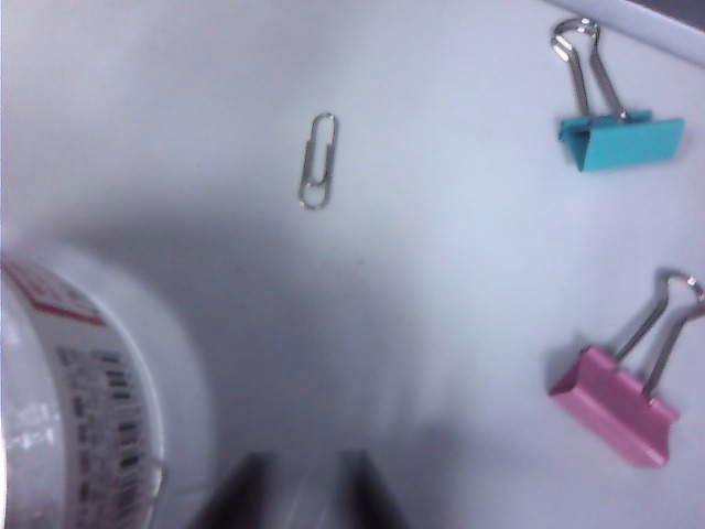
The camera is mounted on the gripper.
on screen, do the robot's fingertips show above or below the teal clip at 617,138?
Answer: Below.
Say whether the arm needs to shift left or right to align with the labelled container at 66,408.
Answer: Left.
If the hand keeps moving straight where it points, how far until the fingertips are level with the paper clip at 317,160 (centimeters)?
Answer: ~6.9 centimeters.
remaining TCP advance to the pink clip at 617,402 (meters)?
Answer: ~0.022 meters.
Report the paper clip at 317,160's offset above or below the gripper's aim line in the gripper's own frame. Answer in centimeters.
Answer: Up: 3.4 centimeters.
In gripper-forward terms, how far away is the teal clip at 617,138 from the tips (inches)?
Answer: ~2.5 inches.
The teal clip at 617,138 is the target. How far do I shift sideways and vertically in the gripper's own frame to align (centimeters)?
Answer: Right: 7.3 centimeters and up: 4.2 centimeters.
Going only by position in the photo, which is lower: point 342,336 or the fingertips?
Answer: The fingertips.
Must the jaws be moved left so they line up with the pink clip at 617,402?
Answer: No.
